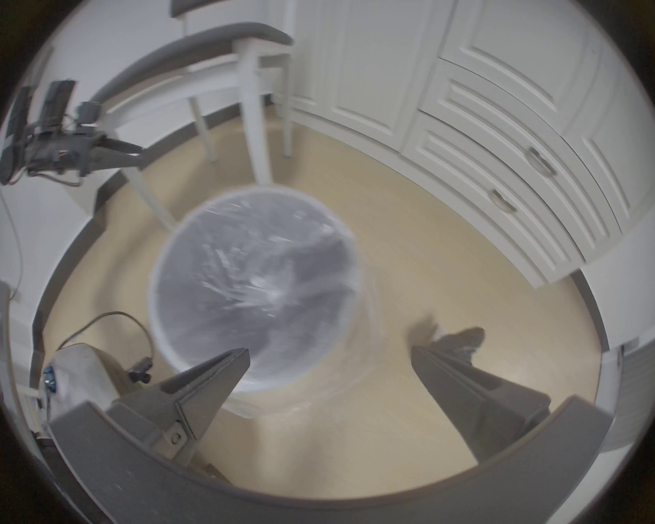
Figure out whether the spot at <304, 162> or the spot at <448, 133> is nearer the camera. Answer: The spot at <448, 133>.
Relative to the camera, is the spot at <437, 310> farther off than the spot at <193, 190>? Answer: No.
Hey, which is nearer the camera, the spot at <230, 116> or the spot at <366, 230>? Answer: The spot at <366, 230>.
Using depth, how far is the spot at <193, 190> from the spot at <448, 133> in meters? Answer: 0.888 metres.
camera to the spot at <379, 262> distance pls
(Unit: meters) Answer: 0.454 metres.
